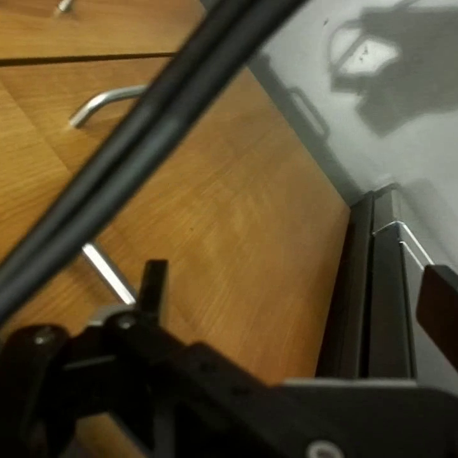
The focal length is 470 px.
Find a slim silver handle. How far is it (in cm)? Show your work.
Position in the image: (117, 94)
Edge pixels: (68, 121), (137, 85)
Size in the image = √((137 − 68)² + (121 − 85)²) = 78 px
True size ≈ 6.1 cm
Distance from the camera = focal length × true size / size in the image = 470 × 6.1 / 78 = 36.8 cm
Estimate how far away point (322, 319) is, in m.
0.498
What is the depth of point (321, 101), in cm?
94.4
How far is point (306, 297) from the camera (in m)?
0.493
